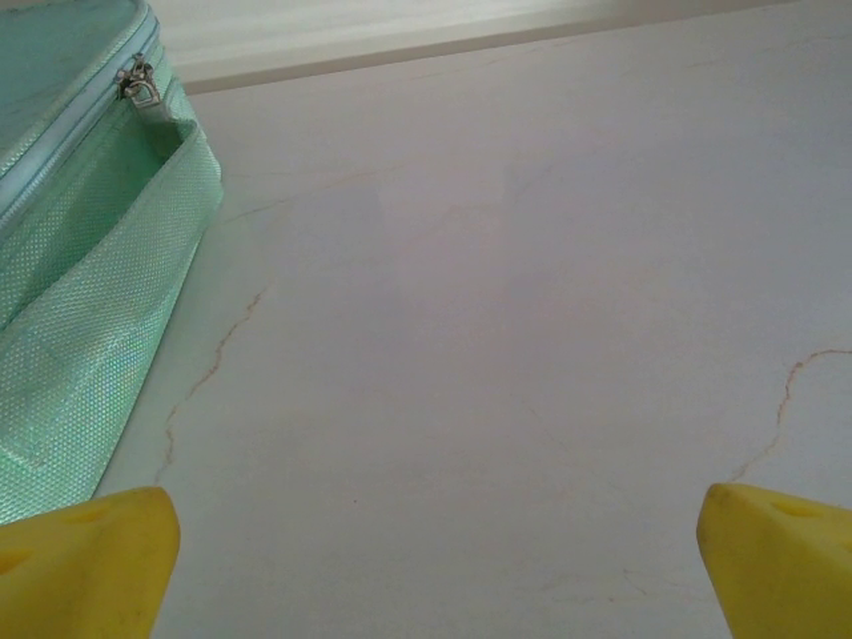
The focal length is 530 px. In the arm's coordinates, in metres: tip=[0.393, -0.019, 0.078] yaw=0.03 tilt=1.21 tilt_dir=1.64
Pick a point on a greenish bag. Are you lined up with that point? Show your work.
Greenish bag: pixel (111, 185)
Spot straight below the gripper: (459, 611)
Error right in the image ≈ -0.115 m
Error up in the image ≈ 0.125 m
Image right, in the arm's axes = (cos(yaw), sin(yaw)) = (cos(0.03), sin(0.03)) = (1.000, 0.030)
Image up, in the arm's axes = (-sin(yaw), cos(yaw)) = (-0.030, 1.000)
Move = error right × image right + error up × image up = -0.115 × (1.000, 0.030) + 0.125 × (-0.030, 1.000) = (-0.119, 0.122) m
Goal = tip + move = (0.393, -0.019) + (-0.119, 0.122) = (0.274, 0.103) m
Length of the move = √((-0.119)² + 0.122²) = 0.170 m
Lined up (within 0.02 m)? 0.170 ≥ 0.02, so no
